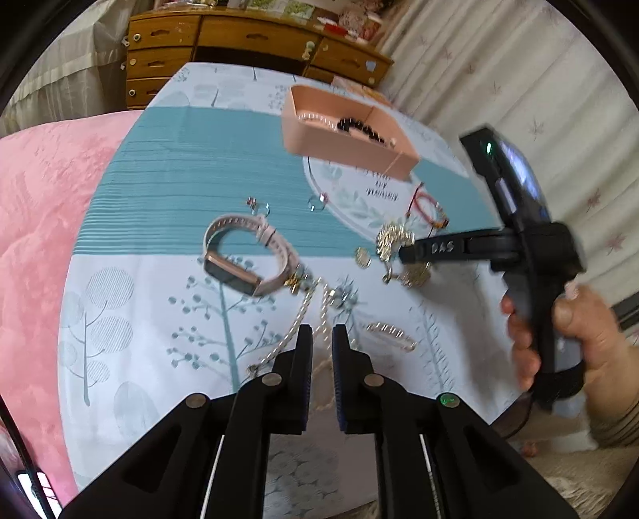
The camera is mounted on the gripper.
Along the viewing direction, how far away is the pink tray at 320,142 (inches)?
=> About 10.0 inches
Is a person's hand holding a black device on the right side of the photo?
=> Yes, a hand on the right is gripping a black device.
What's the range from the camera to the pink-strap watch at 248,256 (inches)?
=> About 7.5 inches
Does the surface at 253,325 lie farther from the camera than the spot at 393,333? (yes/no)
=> No
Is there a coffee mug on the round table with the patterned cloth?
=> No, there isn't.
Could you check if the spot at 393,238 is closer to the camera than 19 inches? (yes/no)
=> Yes
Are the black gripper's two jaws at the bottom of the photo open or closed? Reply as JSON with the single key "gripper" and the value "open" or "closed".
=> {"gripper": "open"}
